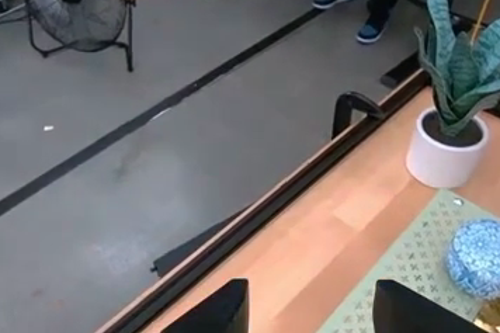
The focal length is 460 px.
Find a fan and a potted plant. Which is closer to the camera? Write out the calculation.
Fan: pixel (77, 2), depth ≈ 214.3 cm
Potted plant: pixel (465, 61), depth ≈ 54.4 cm
Comparison: 54.4 < 214.3
Answer: potted plant
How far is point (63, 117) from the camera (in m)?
2.094
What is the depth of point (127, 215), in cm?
173.9
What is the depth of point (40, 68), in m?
2.341
